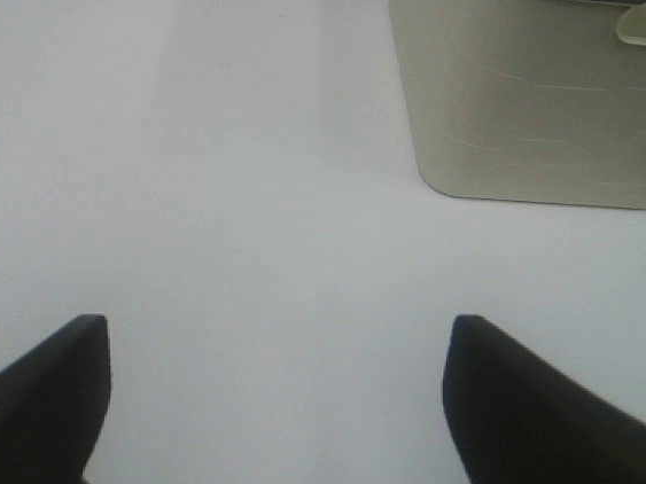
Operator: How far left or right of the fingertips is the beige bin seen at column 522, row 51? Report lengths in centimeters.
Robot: 14.4 cm right
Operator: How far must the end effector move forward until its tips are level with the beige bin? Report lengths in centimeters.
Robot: Roughly 23.7 cm
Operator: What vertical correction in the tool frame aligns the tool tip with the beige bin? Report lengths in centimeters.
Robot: 3.8 cm up
